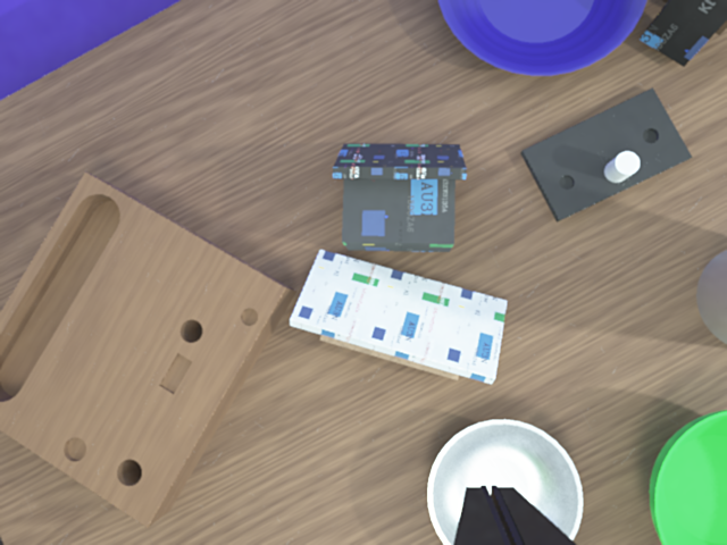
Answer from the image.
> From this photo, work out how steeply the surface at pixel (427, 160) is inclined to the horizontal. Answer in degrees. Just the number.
58
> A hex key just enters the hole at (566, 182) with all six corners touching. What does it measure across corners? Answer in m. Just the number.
0.012
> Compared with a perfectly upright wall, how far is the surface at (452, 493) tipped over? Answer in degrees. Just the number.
55
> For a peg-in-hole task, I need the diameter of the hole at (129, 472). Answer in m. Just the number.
0.021
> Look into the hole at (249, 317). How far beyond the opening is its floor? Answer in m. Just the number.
0.005
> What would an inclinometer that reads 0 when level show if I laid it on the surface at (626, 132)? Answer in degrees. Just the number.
0
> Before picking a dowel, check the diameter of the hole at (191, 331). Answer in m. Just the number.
0.019
